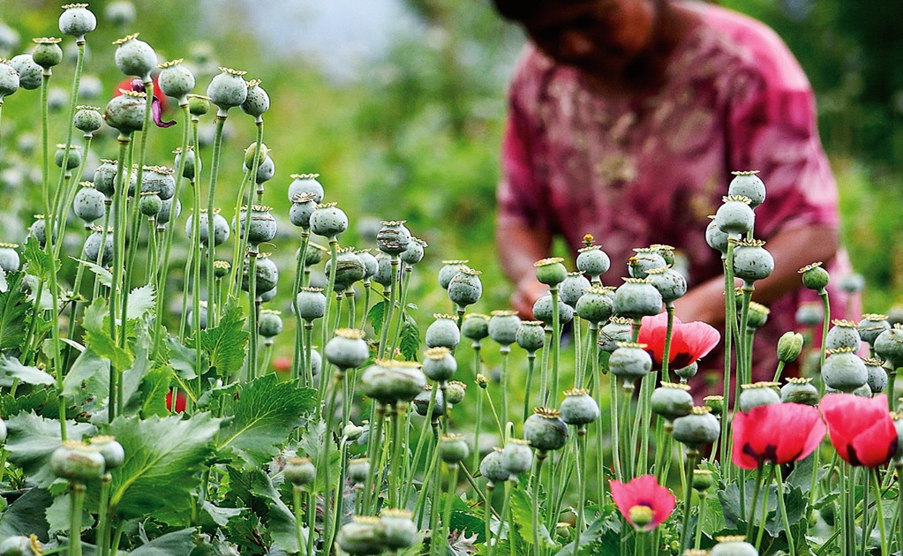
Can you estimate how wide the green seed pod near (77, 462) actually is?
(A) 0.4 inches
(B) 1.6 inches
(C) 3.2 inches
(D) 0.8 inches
B
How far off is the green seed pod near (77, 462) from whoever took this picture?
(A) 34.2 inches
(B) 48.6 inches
B
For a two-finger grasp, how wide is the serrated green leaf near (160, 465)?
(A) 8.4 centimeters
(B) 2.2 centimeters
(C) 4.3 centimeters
A
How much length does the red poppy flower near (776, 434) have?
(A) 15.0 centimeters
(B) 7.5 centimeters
B
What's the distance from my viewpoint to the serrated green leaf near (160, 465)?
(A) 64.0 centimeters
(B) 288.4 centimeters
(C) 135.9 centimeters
C
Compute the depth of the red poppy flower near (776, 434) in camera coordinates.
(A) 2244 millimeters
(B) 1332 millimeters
B
